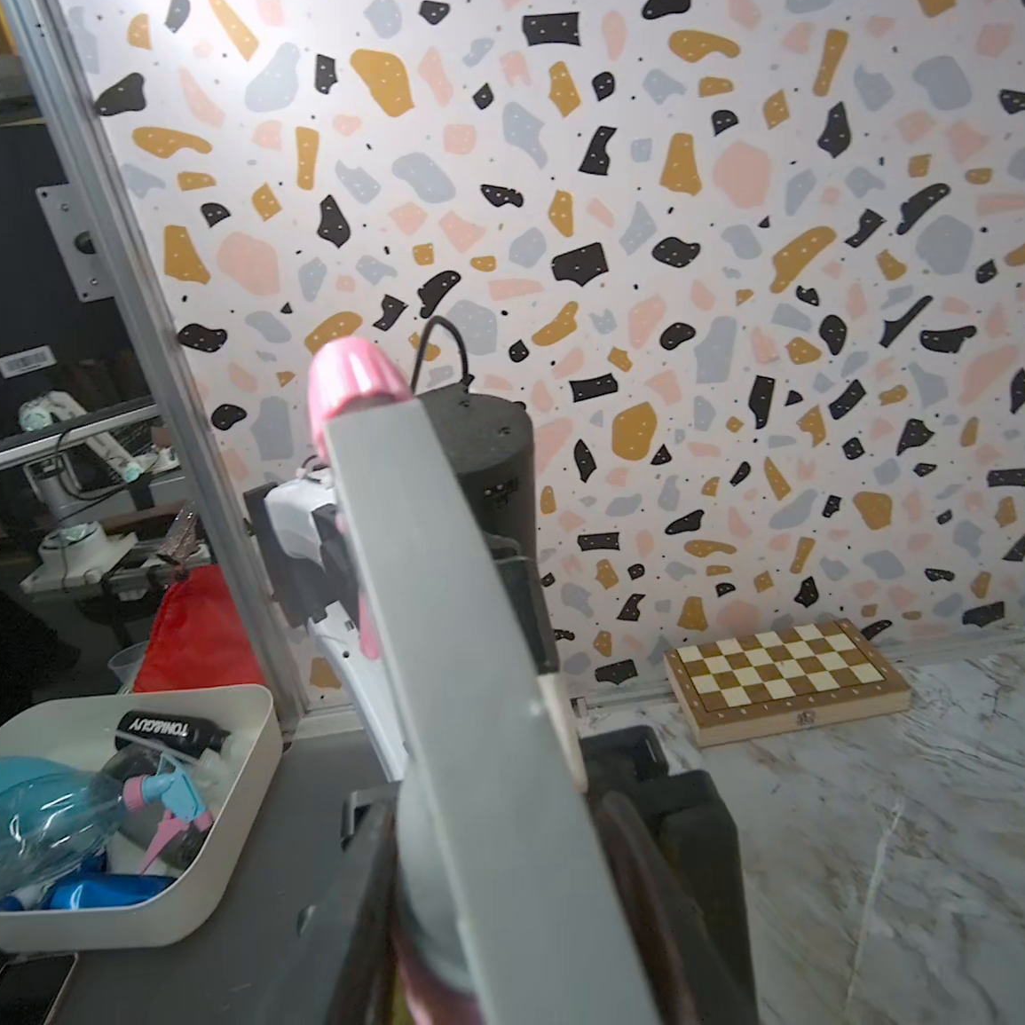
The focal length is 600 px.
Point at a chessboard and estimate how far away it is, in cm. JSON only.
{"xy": [792, 679], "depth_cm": 69.5}
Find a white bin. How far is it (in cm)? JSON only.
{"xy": [59, 730], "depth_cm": 74.5}
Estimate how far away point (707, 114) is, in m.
0.571
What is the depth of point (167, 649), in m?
0.785
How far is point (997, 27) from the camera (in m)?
0.544
